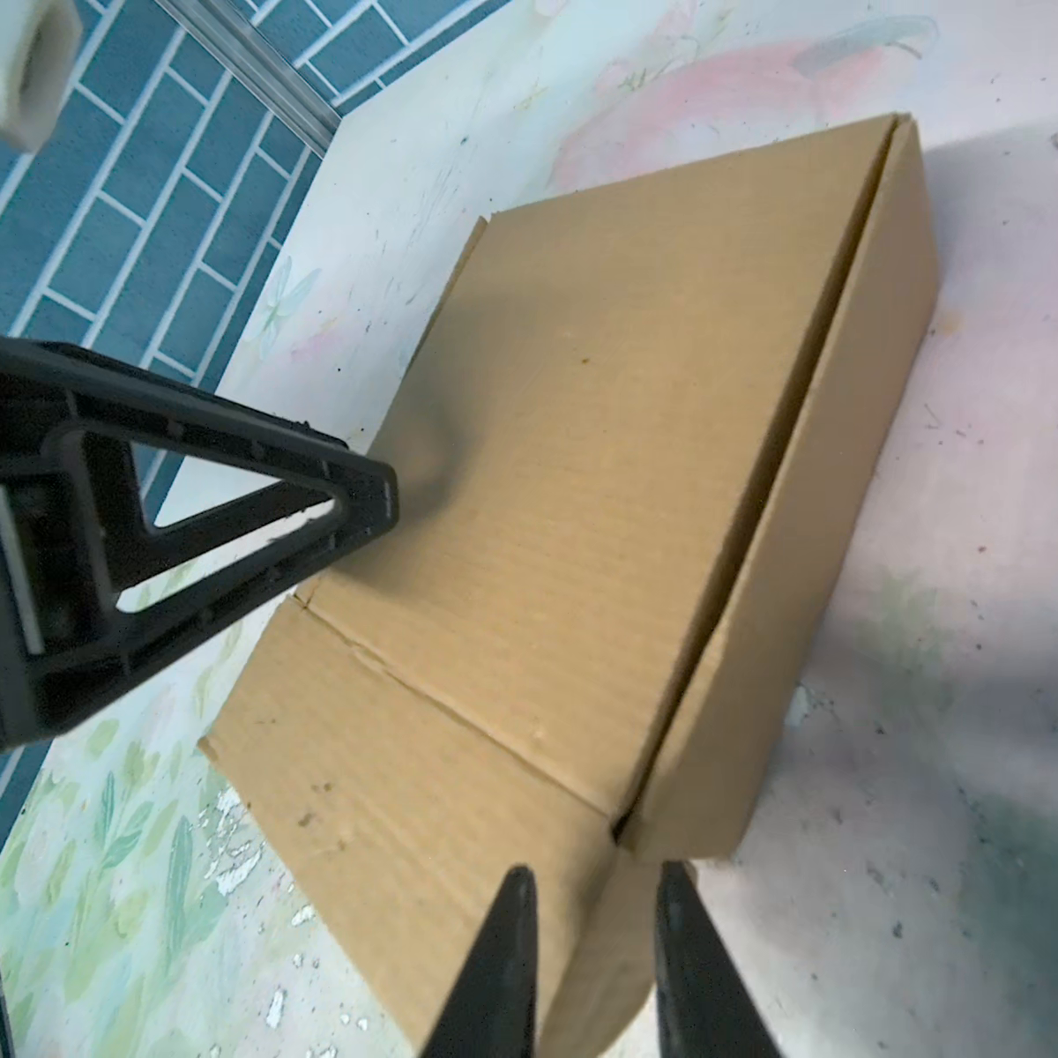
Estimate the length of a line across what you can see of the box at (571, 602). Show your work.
Real span ≈ 19.7 cm
Endpoints: (369, 984), (820, 133)
Span in the image = √((820 − 369)² + (984 − 133)²) = 963 px
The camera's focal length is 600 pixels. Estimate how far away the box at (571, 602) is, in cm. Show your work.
Depth = focal length × real span ÷ span in the image = 600 × 19.7 ÷ 963 = 12.3 cm
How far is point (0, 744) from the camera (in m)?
0.098
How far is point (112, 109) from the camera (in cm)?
50.8
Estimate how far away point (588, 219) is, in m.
0.181
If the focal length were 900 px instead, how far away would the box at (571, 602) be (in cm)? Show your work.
Depth = focal length × real span ÷ span in the image = 900 × 19.7 ÷ 963 = 18.4 cm
